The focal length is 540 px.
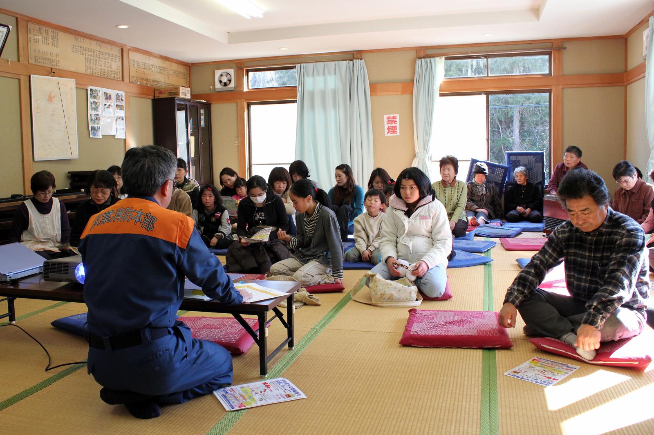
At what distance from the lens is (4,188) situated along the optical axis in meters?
5.74

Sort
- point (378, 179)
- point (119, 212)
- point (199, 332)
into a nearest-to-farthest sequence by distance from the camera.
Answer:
1. point (119, 212)
2. point (199, 332)
3. point (378, 179)

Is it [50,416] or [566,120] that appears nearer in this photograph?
[50,416]

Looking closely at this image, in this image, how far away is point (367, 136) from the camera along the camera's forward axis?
27.5 feet

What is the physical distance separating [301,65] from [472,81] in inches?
104

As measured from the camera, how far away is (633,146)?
7.26 metres

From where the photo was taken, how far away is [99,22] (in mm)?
6191

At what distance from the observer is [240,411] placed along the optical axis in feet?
6.95

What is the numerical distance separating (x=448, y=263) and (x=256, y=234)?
65.8 inches

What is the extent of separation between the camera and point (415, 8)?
658cm

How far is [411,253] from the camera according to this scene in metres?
3.91

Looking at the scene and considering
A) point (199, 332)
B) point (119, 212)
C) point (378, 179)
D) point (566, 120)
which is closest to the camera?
point (119, 212)

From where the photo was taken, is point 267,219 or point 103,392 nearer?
point 103,392

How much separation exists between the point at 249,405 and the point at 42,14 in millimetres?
5450

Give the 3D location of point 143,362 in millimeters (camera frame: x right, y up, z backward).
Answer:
(-682, -541, -2004)

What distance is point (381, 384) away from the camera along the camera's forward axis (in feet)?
7.73

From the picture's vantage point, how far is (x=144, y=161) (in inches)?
81.5

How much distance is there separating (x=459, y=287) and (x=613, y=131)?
202 inches

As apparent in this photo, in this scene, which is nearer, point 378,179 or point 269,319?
point 269,319

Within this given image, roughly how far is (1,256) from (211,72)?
638 cm

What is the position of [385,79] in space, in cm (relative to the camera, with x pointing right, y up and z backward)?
(90, 212, -828)

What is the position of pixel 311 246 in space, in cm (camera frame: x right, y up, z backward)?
(-12, -22, -411)

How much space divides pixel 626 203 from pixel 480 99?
3.37 m
